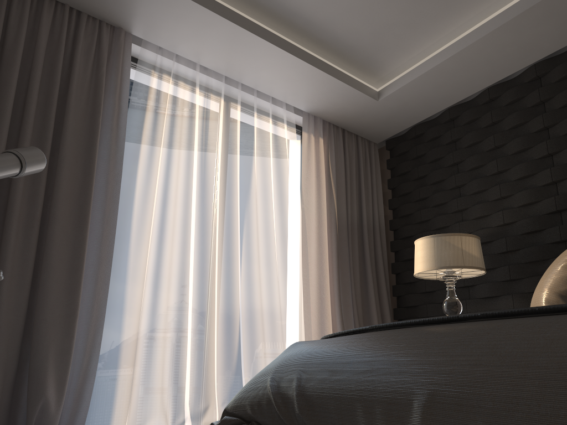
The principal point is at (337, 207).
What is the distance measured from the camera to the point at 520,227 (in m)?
3.37

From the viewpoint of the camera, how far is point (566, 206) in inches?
123

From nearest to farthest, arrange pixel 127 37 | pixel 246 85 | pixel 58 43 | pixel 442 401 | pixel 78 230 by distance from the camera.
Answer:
pixel 442 401 → pixel 78 230 → pixel 58 43 → pixel 127 37 → pixel 246 85

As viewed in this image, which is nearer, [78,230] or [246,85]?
[78,230]

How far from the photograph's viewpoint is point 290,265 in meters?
3.71

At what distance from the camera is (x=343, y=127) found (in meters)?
4.44

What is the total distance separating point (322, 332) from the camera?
371 cm

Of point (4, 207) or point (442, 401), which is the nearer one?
point (442, 401)

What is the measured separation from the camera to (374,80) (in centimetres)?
402

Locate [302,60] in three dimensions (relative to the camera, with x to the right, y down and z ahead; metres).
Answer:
(-0.24, -1.04, 3.43)

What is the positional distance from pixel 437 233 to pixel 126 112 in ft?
8.15

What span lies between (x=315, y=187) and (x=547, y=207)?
179cm

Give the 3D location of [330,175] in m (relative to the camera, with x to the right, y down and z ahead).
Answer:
(-0.05, -0.27, 4.17)

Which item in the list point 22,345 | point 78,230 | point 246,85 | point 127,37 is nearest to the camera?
point 22,345

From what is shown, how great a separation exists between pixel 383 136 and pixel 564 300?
9.80 feet

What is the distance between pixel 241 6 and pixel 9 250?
6.44ft

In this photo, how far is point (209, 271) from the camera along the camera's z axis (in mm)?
3152

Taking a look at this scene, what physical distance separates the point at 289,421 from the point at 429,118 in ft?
11.4

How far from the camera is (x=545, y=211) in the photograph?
10.6 feet

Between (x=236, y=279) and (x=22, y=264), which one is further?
(x=236, y=279)

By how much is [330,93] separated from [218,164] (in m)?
1.09

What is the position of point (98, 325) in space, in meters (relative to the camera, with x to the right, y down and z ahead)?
(-1.25, 0.62, 2.56)

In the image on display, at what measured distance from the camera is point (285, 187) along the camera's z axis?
3822 millimetres
